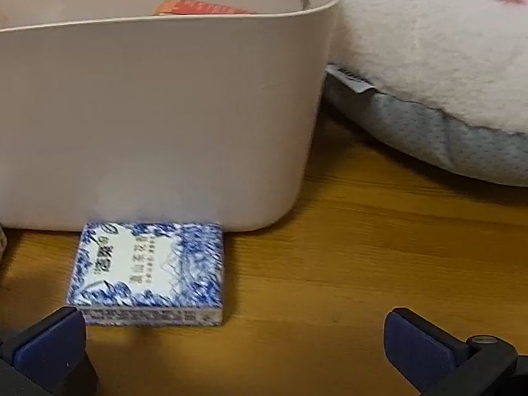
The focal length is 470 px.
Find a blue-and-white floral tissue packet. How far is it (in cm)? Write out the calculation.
Pixel: (150, 274)
Opposite edges: (72, 274), (222, 274)
Size in the image = 222 - 72 = 150 px
Actual size ~ 6.2 cm
Distance = focal length * actual size / size in the image = 470 * 6.2 / 150 = 19.4 cm
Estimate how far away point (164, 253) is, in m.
0.19
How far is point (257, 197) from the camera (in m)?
0.21
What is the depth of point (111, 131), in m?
0.17
